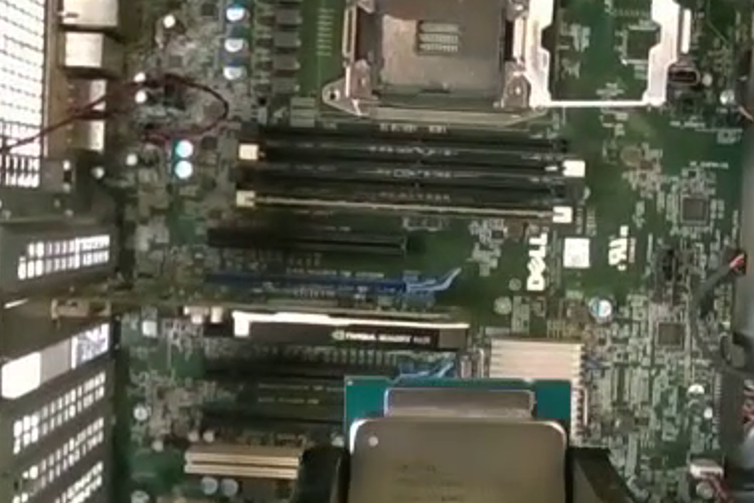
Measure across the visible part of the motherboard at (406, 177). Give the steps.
Physical size ~ 29.4 cm
Opposite edges: (97, 174), (738, 181)
Size in the image = sqrt((738 - 97)**2 + (181 - 174)**2) = 641 px
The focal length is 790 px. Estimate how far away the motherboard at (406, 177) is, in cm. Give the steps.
Distance = focal length * physical size / size in the image = 790 * 29.4 / 641 = 36.2 cm
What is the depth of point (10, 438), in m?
0.27
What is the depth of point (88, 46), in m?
0.33
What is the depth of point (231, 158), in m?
0.36
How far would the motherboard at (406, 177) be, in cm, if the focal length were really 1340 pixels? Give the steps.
Distance = focal length * physical size / size in the image = 1340 * 29.4 / 641 = 61.5 cm
